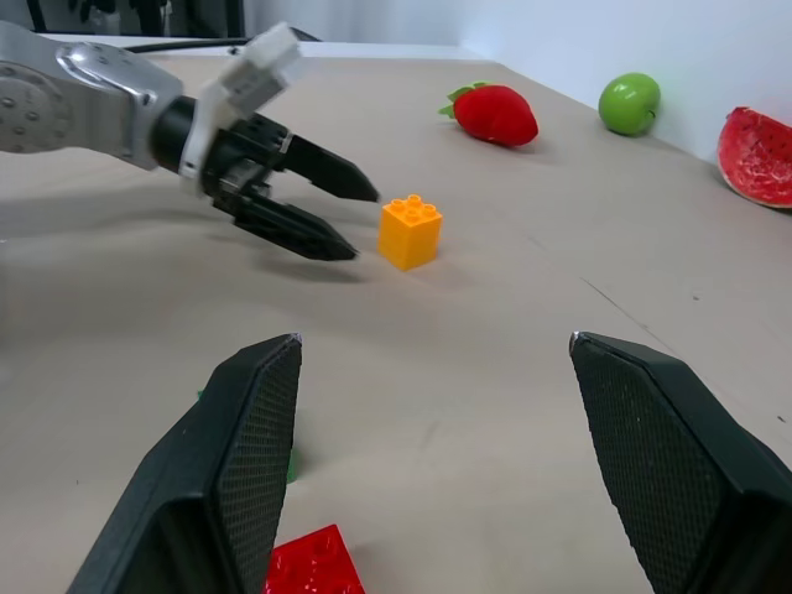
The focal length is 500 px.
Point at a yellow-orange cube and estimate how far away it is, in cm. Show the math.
Pixel: (411, 223)
Endpoints: (404, 270), (415, 194)
Size in the image = √((415 − 404)² + (270 − 194)²) = 77 px
True size ≈ 5.6 cm
Depth = focal length × true size ÷ size in the image = 500 × 5.6 ÷ 77 = 36.4 cm
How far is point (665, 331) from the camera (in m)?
0.34
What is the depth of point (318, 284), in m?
0.33
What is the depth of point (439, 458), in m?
0.23
